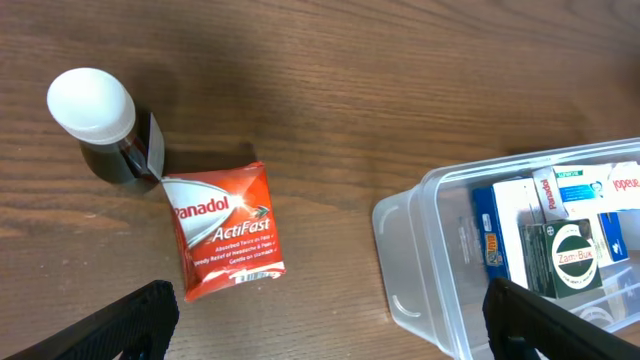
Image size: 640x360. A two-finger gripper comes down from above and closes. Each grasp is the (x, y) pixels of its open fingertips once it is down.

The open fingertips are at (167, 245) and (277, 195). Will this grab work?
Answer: Yes

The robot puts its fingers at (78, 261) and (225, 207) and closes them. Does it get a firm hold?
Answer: No

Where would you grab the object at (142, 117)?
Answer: [[162, 227], [276, 177]]

